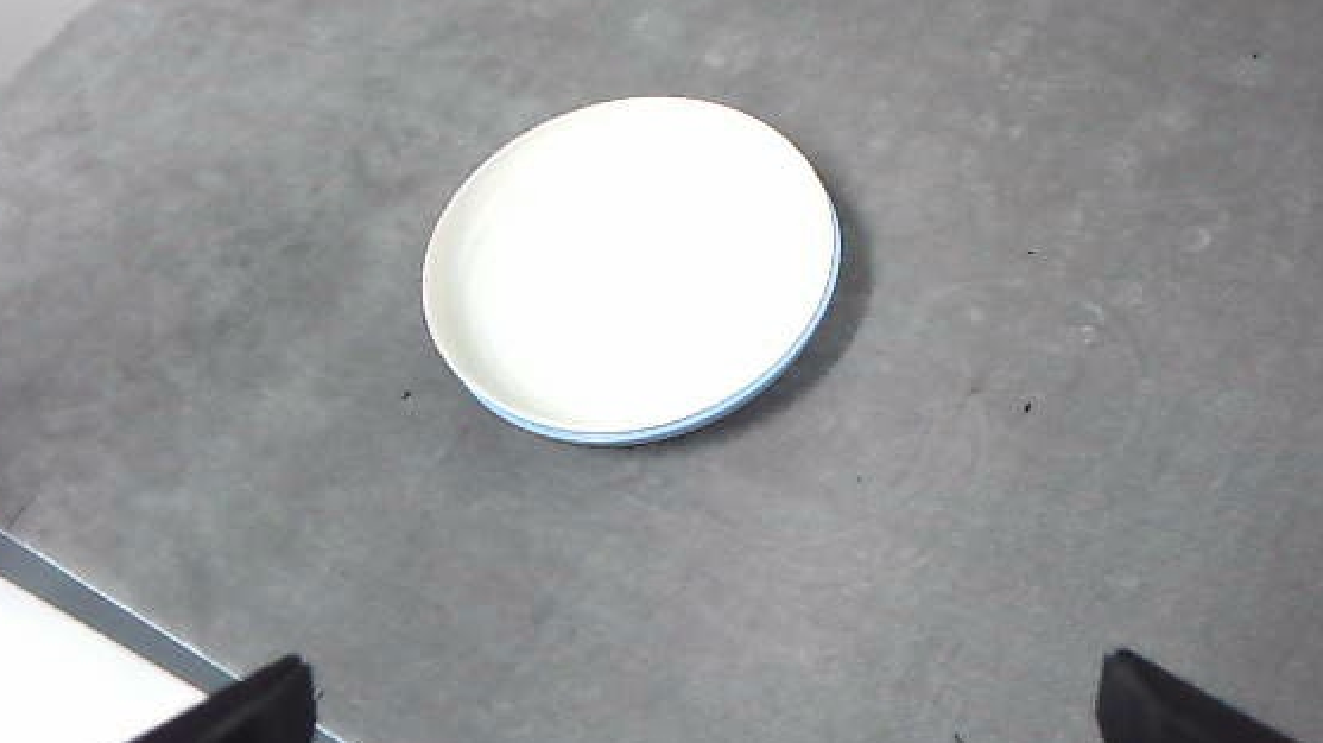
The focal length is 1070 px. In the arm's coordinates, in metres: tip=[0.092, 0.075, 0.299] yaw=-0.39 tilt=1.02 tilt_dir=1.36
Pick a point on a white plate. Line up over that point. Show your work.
White plate: at (628, 257)
Spot straight below the gripper: below the picture
Offset right in the picture ~ -0.114 m
Offset up in the picture ~ 0.339 m
Picture right, in the arm's axes = (cos(yaw), sin(yaw)) = (cos(-0.39), sin(-0.39)) = (0.925, -0.380)
Picture up, in the arm's axes = (-sin(yaw), cos(yaw)) = (0.380, 0.925)
Move = offset right * picture right + offset up * picture up = -0.114 * (0.925, -0.380) + 0.339 * (0.380, 0.925) = (0.023, 0.357) m
New position = tip + move = (0.092, 0.075) + (0.023, 0.357) = (0.115, 0.432) m
Distance to move = sqrt(0.023**2 + 0.357**2) = 0.358 m
Lined up to begin with (within 0.02 m)? 0.358 >= 0.02, so no
